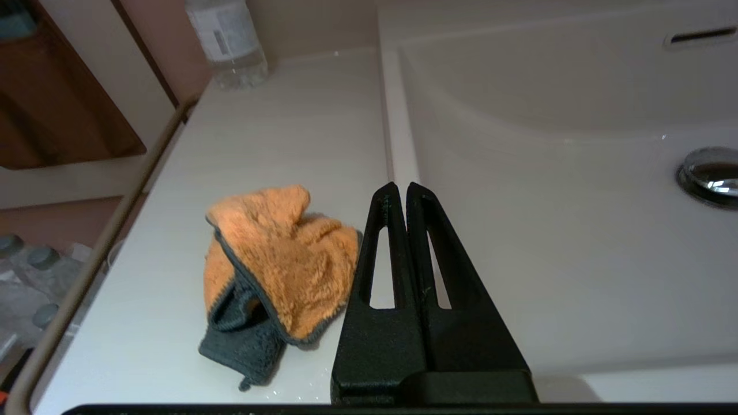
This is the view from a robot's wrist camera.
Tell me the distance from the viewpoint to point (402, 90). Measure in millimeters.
roughly 286 millimeters
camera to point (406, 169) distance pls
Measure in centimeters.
roughly 22.3 centimeters
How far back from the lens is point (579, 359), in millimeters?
roughly 234 millimeters
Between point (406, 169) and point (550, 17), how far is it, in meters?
roughly 0.247 meters
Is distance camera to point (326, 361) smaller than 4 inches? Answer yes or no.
no
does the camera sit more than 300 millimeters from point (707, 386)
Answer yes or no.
no
